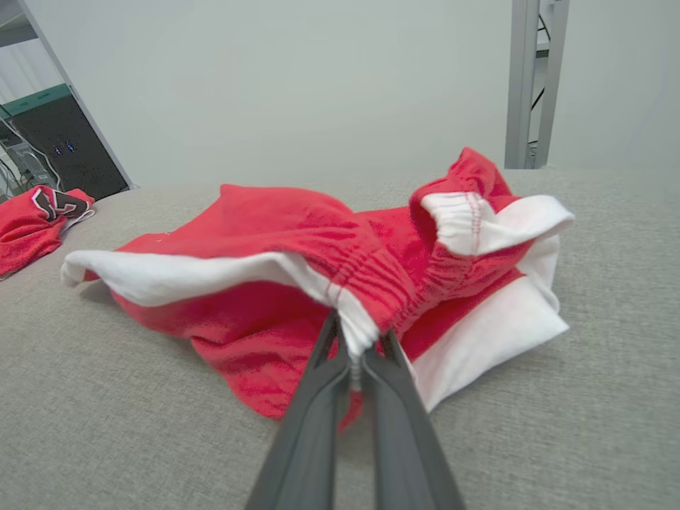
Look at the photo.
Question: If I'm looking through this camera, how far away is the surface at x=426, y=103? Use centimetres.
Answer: 60 cm.

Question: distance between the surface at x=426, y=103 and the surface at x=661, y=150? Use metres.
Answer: 0.36 m.

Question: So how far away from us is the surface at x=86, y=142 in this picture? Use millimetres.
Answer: 1740 mm.

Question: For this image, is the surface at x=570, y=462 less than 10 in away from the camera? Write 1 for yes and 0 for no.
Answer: 1

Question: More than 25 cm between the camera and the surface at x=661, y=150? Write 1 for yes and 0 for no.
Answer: 1

